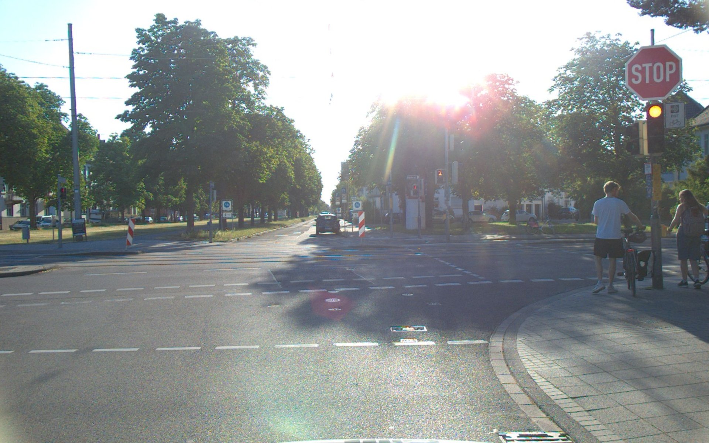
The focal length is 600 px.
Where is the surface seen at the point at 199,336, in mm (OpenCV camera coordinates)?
(-2039, 1438, 7560)

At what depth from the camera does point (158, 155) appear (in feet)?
120

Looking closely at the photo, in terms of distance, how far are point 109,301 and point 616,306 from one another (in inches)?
335

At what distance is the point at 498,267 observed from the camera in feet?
49.1

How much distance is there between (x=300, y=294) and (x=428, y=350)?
4.66 m

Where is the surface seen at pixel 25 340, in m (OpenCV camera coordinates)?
(-4.17, 1.45, 7.42)

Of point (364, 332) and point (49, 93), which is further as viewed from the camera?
point (49, 93)

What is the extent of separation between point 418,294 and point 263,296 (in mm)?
2855

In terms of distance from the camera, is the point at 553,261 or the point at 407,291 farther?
the point at 553,261

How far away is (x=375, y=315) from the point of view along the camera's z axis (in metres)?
9.00

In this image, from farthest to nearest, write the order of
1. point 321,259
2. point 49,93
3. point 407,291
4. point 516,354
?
point 49,93
point 321,259
point 407,291
point 516,354

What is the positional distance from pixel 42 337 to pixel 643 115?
38681mm

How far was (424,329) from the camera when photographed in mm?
7945

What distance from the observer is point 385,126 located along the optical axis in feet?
154

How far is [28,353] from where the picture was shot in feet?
21.9

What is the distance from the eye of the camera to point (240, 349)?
6.87 meters

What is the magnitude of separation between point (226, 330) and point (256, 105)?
41.1m

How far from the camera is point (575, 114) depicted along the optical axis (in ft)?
118

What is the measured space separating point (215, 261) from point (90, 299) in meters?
7.13

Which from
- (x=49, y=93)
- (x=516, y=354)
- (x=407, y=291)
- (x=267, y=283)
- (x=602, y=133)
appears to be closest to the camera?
(x=516, y=354)

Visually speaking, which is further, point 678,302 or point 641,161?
point 641,161

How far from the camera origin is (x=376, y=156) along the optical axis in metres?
43.4

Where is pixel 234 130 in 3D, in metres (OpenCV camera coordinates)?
(-7.91, -5.22, 37.55)
